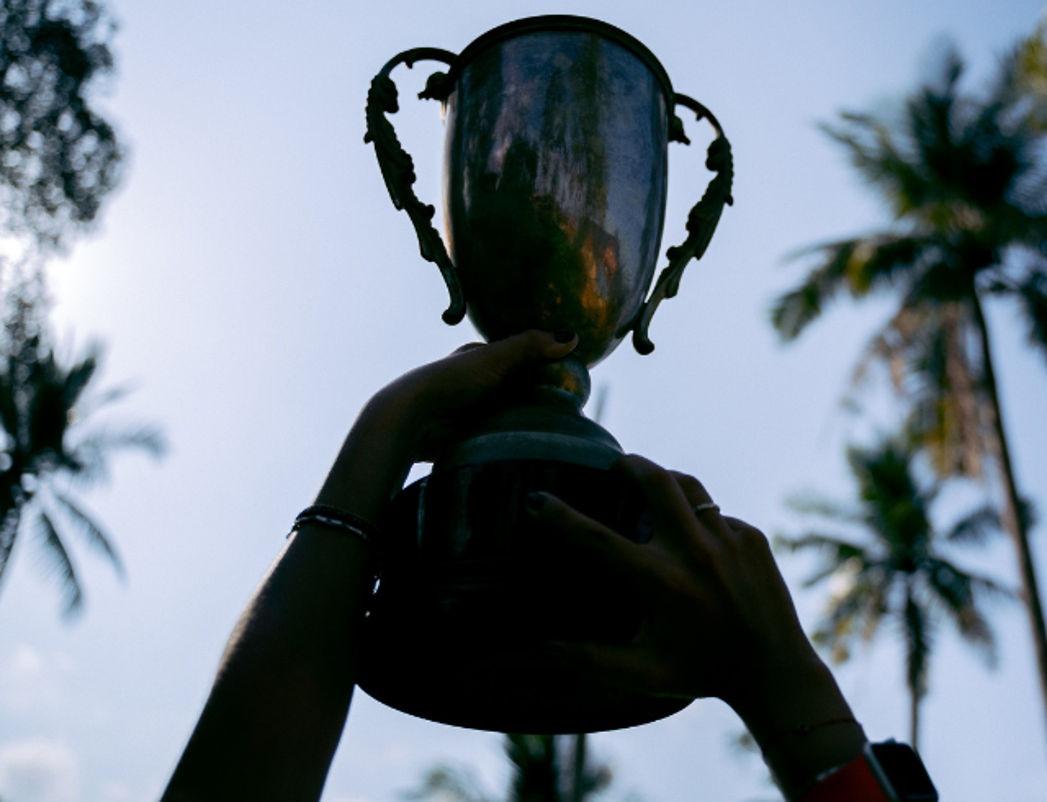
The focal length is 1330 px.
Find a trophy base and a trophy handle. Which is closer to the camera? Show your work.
Trophy base: at (501, 601), depth ~ 76.5 cm
Trophy handle: at (403, 162), depth ~ 94.3 cm
Compare the depths: 76.5 < 94.3
Answer: trophy base
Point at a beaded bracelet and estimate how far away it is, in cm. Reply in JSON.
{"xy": [810, 727], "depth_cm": 71.8}
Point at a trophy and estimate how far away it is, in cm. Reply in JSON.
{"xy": [512, 277], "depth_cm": 91.7}
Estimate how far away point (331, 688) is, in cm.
78.0
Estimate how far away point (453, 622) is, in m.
0.772
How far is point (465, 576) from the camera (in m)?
0.778
